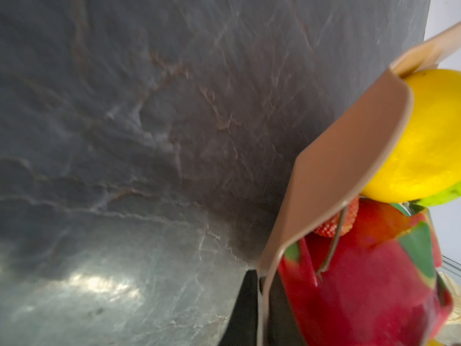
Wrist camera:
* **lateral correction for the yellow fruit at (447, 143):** Right
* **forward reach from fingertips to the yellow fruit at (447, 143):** 3.4 cm
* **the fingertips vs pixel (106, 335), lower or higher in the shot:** Higher
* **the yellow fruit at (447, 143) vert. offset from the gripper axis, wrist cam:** 5.4 cm up
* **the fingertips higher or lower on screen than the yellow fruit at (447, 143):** Lower
